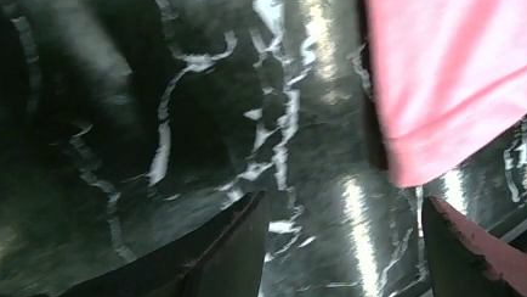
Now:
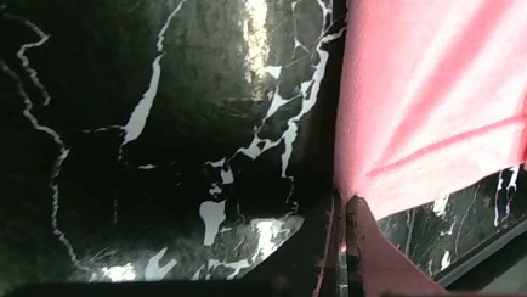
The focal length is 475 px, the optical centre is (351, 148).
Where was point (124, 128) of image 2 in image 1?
[148, 175]
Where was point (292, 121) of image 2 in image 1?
[277, 147]
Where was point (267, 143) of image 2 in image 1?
[261, 166]
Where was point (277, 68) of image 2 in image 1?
[255, 112]
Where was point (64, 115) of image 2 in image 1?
[109, 173]
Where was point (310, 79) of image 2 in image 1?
[285, 114]
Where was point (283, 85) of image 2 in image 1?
[264, 123]
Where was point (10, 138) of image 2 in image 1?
[77, 193]
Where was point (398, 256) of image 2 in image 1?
on the gripper
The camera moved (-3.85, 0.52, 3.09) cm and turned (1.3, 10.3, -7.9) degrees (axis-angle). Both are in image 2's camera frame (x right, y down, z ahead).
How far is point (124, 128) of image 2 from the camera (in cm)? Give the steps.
Match in image 1: (148, 175)
Lens distortion: small
Without the rotation = (148, 175) rotated by (-1.3, -10.3, 7.9) degrees = (34, 152)
Disparity in x = 34 - 124 = -90 px
Pixels from centre = 34 - 351 = -317 px
Depth = (focal length * move right - pixels from centre * move ahead) / disparity = (475 * (-3.85) - (-317) * 3.09) / (-90) = (-1828.75 - (-979.53)) / (-90) = -849.22 / (-90) = 9.4 cm
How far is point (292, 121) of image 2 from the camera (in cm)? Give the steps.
Match in image 1: (277, 147)
Lens distortion: small
Without the rotation = (277, 147) rotated by (-1.3, -10.3, 7.9) degrees = (186, 141)
Disparity in x = 186 - 292 = -106 px
Pixels from centre = 186 - 351 = -165 px
Depth = (focal length * move right - pixels from centre * move ahead) / disparity = (475 * (-3.85) - (-165) * 3.09) / (-106) = (-1828.75 - (-509.85)) / (-106) = -1318.9 / (-106) = 12.4 cm
